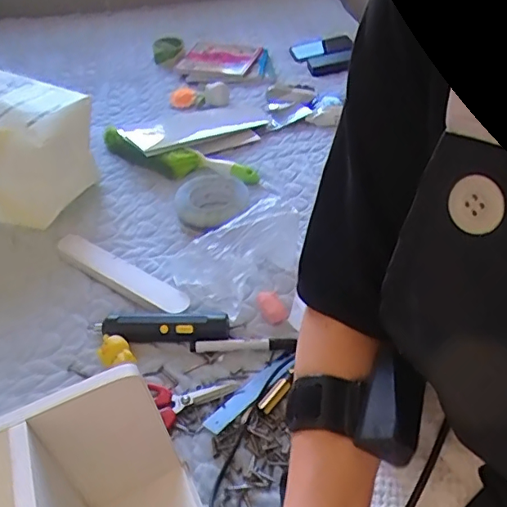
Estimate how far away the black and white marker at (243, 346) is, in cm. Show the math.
Opposite edges: (190, 346), (296, 344)
Actual size parallel to the image plane ≈ 13.3 cm
Apparent size = √((296 - 190)² + (346 - 344)²) = 106 px
Focal length ≈ 530 px
Distance = focal length · actual size / apparent size = 530 · 13.3 / 106 = 66.5 cm
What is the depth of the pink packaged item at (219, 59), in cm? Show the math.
Opposite edges: (176, 68), (262, 48)
Actual size parallel to the image plane ≈ 22.4 cm
Apparent size = √((262 - 176)² + (68 - 48)²) = 88 px
Distance = focal length · actual size / apparent size = 530 · 22.4 / 88 = 134.9 cm
